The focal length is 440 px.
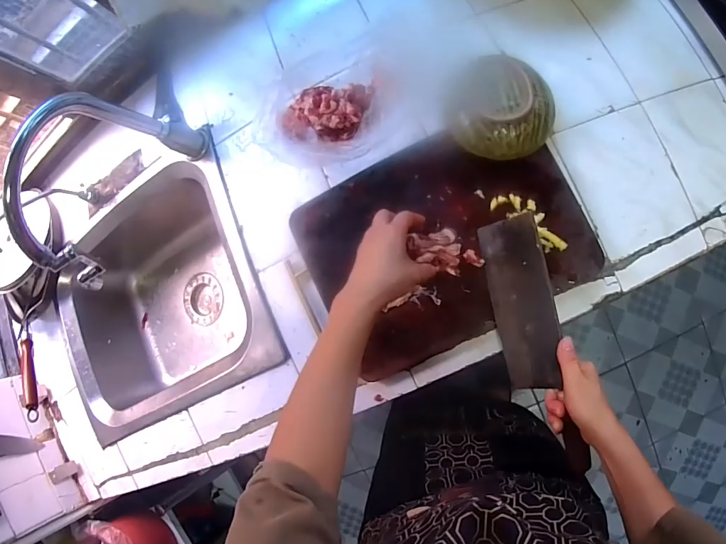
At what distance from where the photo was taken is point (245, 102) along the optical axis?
663 mm

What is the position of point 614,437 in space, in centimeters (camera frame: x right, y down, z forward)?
(25.2, 17.0, 37.1)

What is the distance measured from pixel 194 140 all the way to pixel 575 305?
23.77 inches

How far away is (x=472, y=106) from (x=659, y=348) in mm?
1073

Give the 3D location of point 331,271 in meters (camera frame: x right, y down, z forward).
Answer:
(-0.041, -0.001, 0.581)

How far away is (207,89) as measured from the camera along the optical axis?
67.9 cm

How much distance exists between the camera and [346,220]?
0.574 metres

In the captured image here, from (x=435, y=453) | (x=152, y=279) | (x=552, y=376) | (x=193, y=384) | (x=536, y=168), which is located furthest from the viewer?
(x=152, y=279)

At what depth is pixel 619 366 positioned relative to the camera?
1139mm

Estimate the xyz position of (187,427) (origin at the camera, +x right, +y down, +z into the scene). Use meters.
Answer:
(-0.307, 0.249, 0.665)

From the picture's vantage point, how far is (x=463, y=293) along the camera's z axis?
532 mm

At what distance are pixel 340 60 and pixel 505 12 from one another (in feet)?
0.848

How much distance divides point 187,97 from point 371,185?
1.304 ft

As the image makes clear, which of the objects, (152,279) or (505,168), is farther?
(152,279)

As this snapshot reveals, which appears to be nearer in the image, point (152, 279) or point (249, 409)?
point (249, 409)

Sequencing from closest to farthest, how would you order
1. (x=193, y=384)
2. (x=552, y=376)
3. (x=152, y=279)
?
(x=552, y=376) → (x=193, y=384) → (x=152, y=279)

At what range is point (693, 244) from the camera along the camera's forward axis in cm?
47.1

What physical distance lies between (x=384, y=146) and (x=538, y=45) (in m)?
0.273

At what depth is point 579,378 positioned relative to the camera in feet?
1.335

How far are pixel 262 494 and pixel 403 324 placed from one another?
0.286 meters

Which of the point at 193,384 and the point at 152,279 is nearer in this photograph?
the point at 193,384

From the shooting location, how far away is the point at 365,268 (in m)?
0.451

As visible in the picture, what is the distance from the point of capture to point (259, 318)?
631 millimetres
